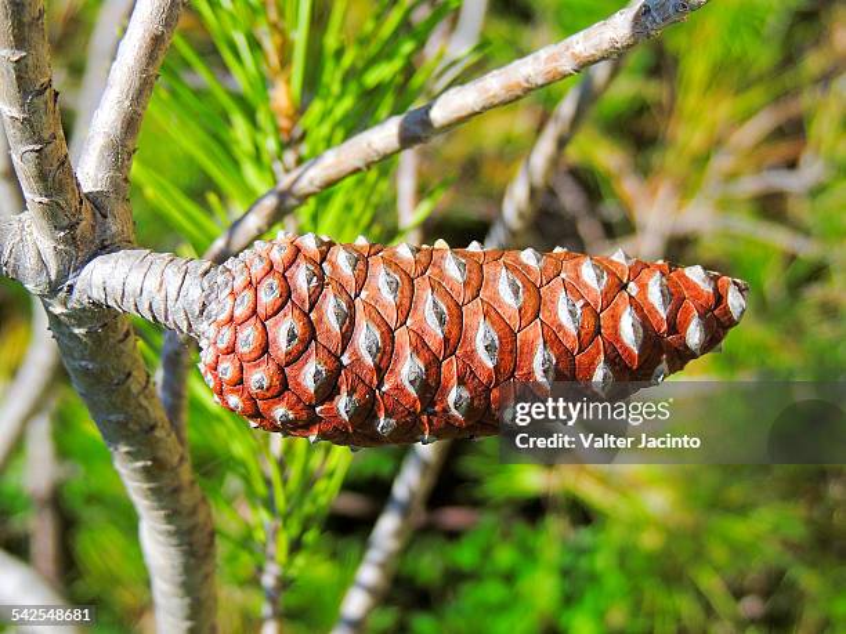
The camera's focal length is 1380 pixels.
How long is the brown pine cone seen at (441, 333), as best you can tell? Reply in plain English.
At its longest, the brown pine cone seen at (441, 333) measures roughly 0.098 m.
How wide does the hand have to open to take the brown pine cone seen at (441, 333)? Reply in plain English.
The breadth of the brown pine cone seen at (441, 333) is about 0.034 m.
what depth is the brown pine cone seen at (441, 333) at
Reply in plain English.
From the viewpoint of this photo, the brown pine cone seen at (441, 333) is 0.247 m away.
